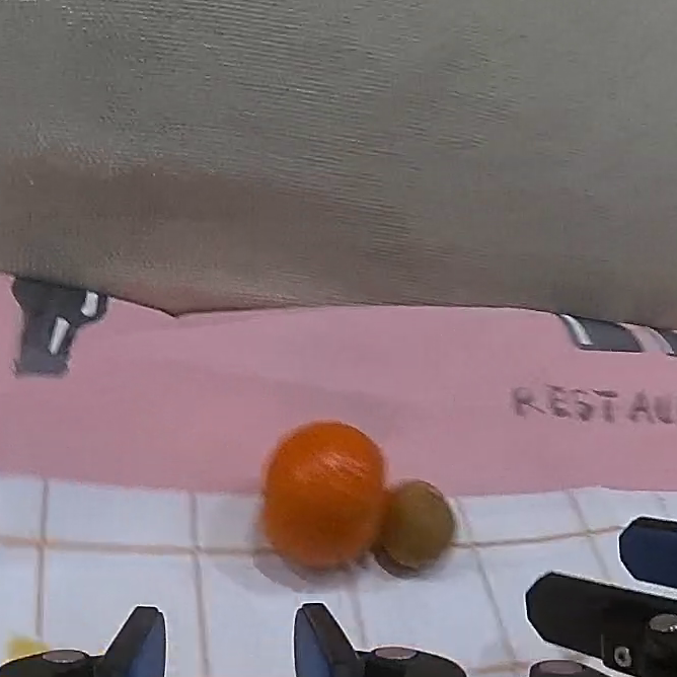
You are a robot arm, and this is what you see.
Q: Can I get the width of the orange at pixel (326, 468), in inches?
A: 1.5 in, roughly.
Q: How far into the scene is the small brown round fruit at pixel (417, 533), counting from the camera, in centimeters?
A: It's roughly 23.8 cm from the lens.
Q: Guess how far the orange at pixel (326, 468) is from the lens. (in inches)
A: Maybe 8.7 in.
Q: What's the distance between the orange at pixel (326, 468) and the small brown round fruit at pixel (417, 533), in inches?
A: Just about 1.6 in.
